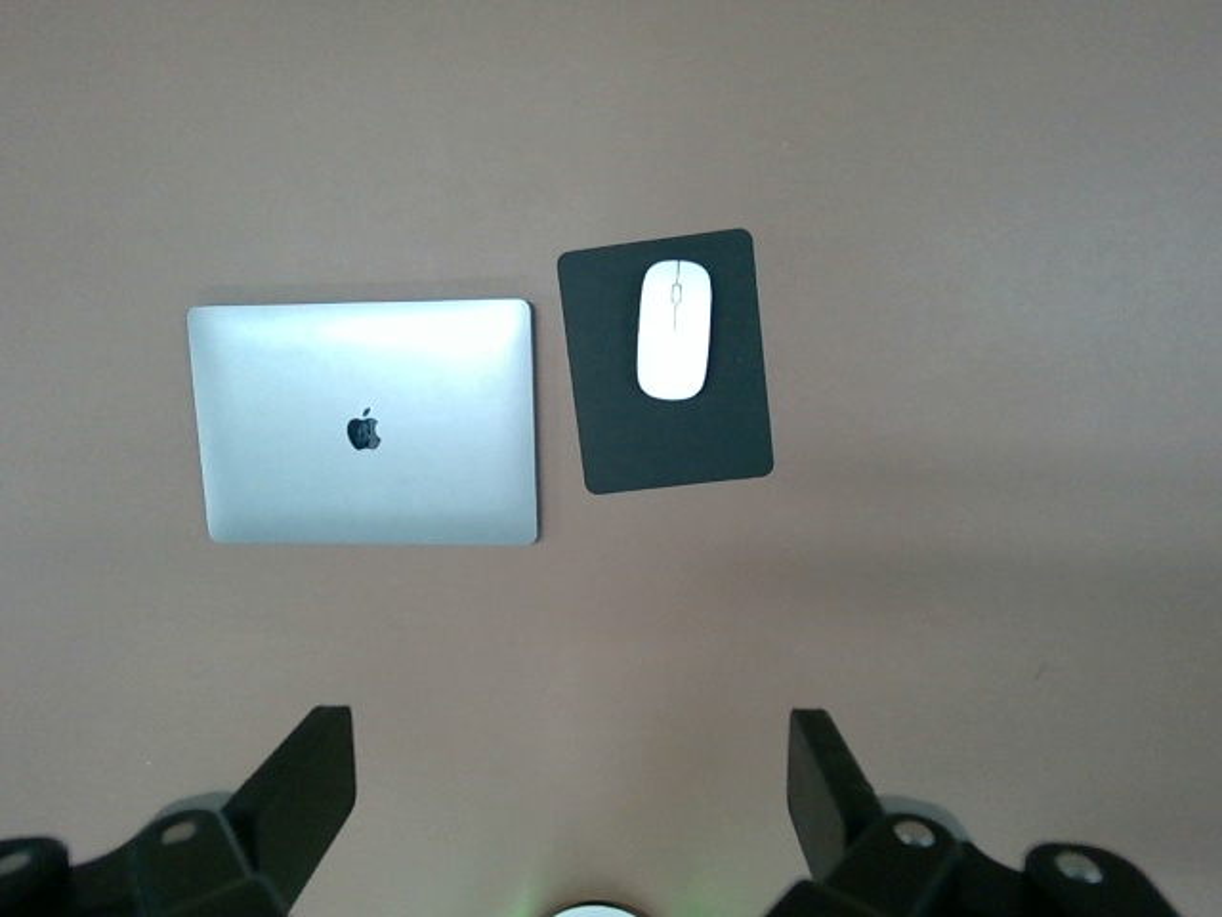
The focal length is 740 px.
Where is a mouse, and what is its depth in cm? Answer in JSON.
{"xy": [676, 287], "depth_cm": 59.9}
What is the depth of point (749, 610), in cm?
65.6
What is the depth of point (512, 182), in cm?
61.4
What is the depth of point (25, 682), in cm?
70.6
